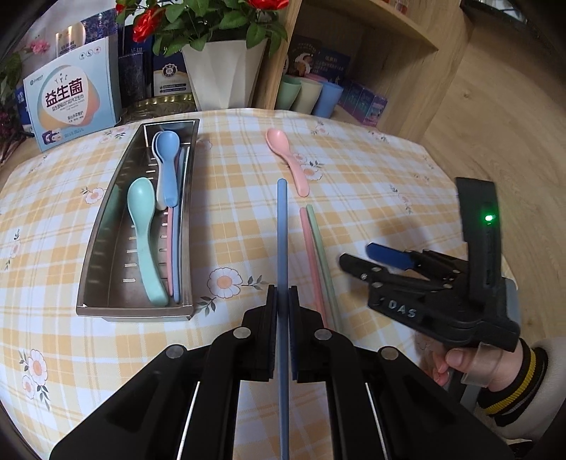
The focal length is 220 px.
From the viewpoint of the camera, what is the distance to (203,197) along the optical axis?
240 mm

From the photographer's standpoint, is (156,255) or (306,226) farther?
(306,226)

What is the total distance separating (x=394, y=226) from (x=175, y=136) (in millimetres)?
345

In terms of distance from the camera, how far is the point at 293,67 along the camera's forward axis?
48.8cm

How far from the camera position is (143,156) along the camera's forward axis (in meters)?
0.263

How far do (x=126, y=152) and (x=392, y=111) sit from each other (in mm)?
698

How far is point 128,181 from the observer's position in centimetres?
21.3

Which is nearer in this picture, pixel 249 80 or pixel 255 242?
pixel 255 242

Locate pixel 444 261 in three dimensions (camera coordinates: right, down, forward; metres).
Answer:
(0.165, 0.026, 0.175)

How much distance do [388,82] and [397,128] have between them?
0.168 meters

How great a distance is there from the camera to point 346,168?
13.65 inches

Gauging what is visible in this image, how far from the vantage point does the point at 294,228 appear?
23.9 cm

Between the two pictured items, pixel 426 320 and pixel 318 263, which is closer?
pixel 426 320

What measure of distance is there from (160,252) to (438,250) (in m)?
0.372

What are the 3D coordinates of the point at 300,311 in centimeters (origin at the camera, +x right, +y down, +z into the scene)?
(0.9, 3.6, 9.8)

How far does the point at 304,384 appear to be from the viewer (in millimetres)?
144

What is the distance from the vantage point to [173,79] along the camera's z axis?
45.4 cm

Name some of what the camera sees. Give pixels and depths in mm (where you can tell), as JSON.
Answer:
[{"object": "steel utensil tray", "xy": [105, 226], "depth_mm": 156}, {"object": "blue chopstick", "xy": [282, 230]}, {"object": "striped cuff", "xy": [516, 393]}, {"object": "printed box", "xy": [74, 99]}, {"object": "blue spoon", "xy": [168, 159], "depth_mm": 238}, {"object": "green spoon", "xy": [143, 233], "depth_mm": 173}]
